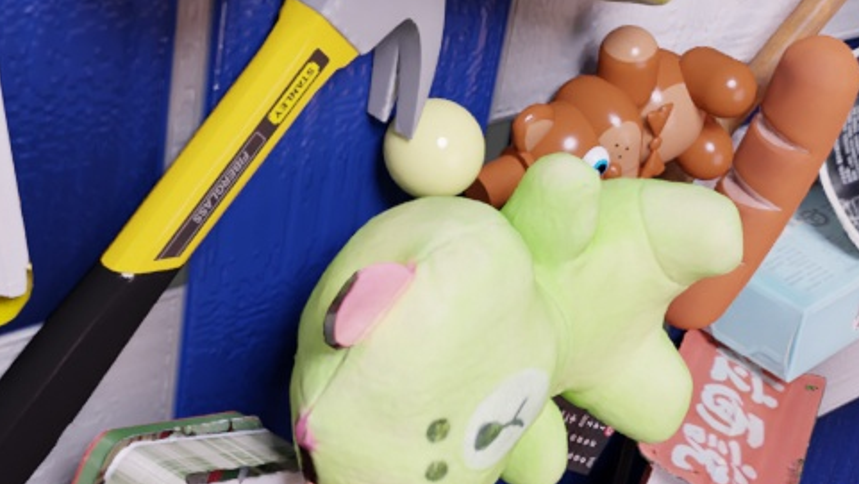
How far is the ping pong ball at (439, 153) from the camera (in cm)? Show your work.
Opposite edges: (381, 147), (485, 147)
Real span ~ 4.1 cm
Span in pixels = 485 - 381 = 104 px
Focal length ~ 1640 px
Distance = focal length * real span / span in pixels = 1640 * 4.1 / 104 = 64.7 cm
